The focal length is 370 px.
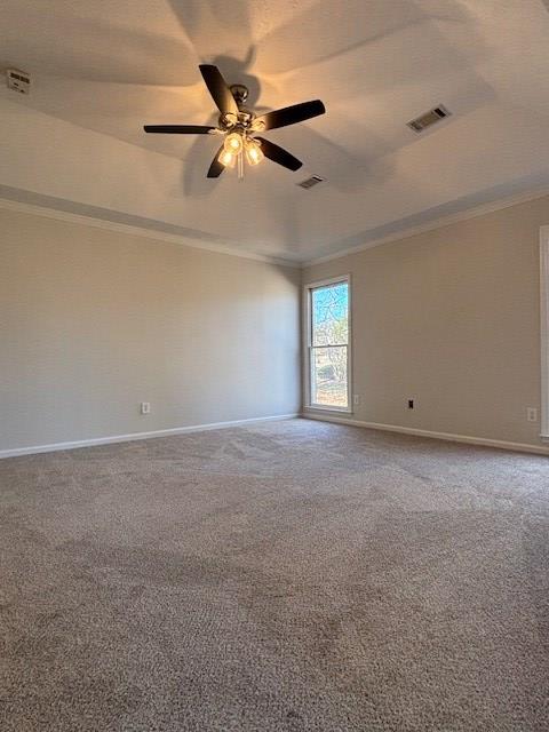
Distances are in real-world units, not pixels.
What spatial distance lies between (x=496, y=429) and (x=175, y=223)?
14.2ft

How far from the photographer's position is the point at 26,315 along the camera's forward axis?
388 cm

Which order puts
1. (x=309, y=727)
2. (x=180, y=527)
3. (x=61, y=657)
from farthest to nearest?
1. (x=180, y=527)
2. (x=61, y=657)
3. (x=309, y=727)

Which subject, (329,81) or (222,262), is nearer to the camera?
(329,81)

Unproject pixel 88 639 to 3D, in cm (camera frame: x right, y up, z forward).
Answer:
(-61, -90, 122)

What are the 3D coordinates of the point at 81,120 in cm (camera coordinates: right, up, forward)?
(-148, 189, 285)

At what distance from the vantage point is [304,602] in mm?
1419

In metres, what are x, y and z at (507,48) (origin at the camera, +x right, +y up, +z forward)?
(1.34, 1.83, 2.13)

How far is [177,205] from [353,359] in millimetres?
3093

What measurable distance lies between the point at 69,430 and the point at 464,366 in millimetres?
4488

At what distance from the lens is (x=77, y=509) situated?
2.34m

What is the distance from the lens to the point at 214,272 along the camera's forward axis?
525 cm

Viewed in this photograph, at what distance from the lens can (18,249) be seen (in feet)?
12.6

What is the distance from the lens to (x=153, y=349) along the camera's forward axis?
469 centimetres

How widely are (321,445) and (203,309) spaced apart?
97.2 inches

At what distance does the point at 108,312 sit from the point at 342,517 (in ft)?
11.7

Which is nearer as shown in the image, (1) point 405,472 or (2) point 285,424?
(1) point 405,472

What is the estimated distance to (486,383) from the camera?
4.02m

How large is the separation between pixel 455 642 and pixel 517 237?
3.91 meters

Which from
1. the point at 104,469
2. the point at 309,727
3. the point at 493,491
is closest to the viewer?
the point at 309,727

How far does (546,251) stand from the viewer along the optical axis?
3.62 m

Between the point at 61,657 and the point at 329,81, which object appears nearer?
the point at 61,657

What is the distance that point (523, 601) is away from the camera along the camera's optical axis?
1.41 m
